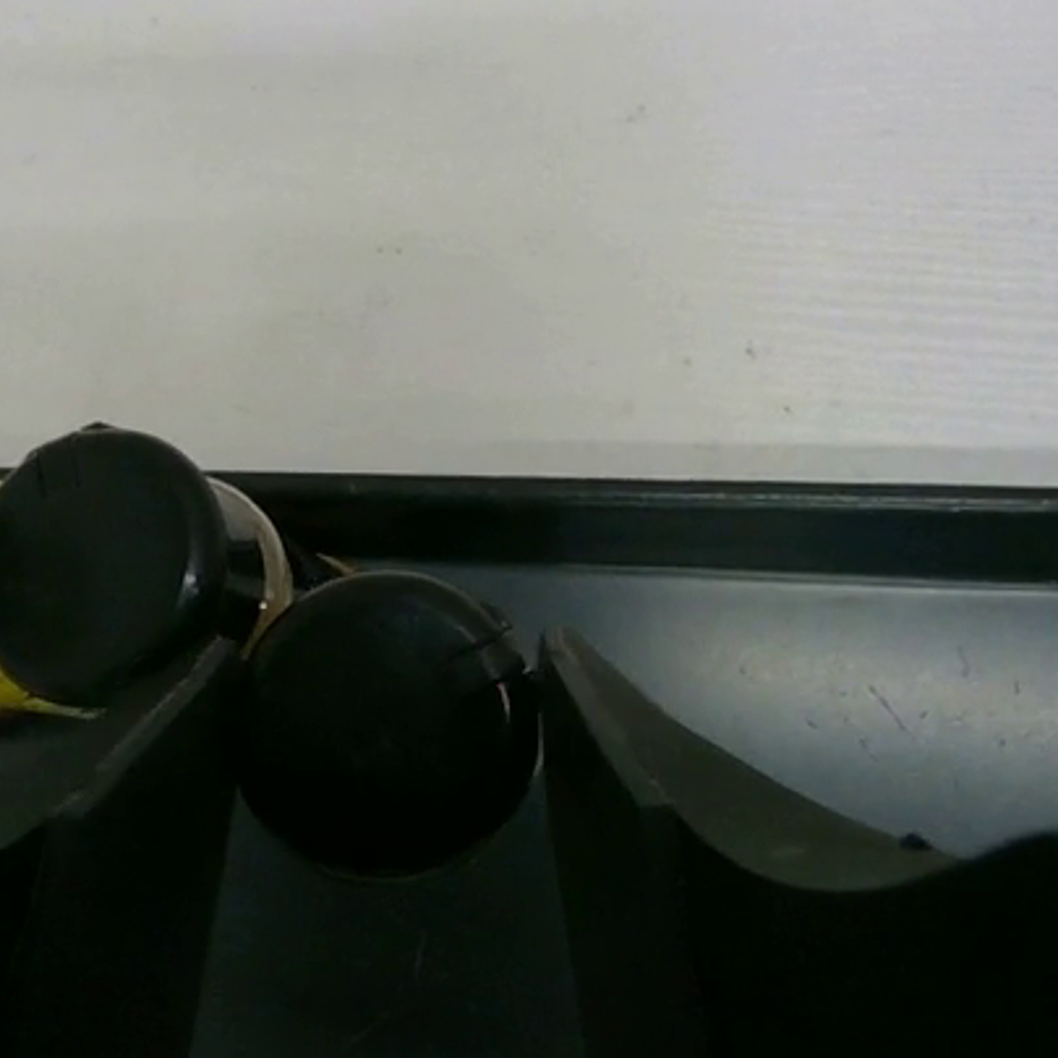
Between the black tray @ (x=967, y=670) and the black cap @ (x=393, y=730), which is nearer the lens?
The black cap
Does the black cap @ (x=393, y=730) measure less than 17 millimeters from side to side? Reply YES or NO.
NO
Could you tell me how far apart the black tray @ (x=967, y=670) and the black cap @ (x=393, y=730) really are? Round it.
15 centimeters
